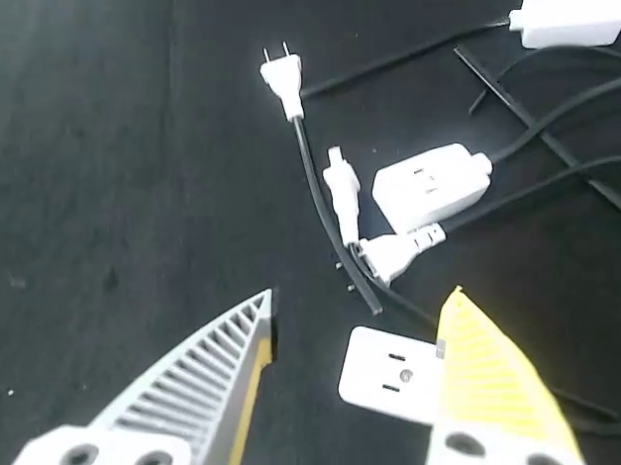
<question>Would you say point (386,433) or point (18,160) is farther from the camera?</question>
<answer>point (18,160)</answer>
<question>Who's closer to the camera, the small socket block seen at (390,374) or point (181,111)?</question>
<answer>small socket block seen at (390,374)</answer>
<question>Which is further into the scene, point (451,182) or point (342,105)?</question>
<answer>point (342,105)</answer>
<question>What's the 3D distance point (181,111) to the small socket block seen at (390,374) in mm? Number only.</question>
<answer>187</answer>
<question>I need to know which of point (60,275) and point (29,153) is farther from the camera.</question>
<answer>point (29,153)</answer>
<question>Using depth, how far is point (451,182) from point (29,153) in mm? Number only.</question>
<answer>234</answer>
